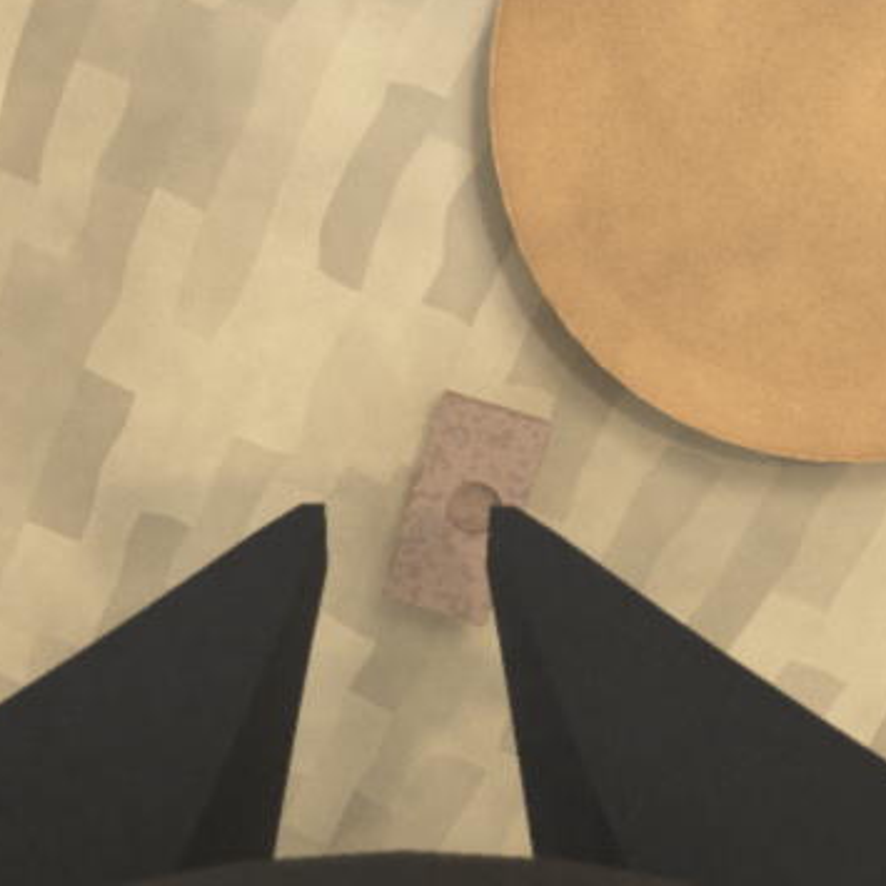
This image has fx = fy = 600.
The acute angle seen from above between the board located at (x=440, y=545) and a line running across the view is 73 deg.
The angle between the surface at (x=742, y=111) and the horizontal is 0 deg.
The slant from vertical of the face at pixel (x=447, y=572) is 90 deg.
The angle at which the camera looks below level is 79 deg.
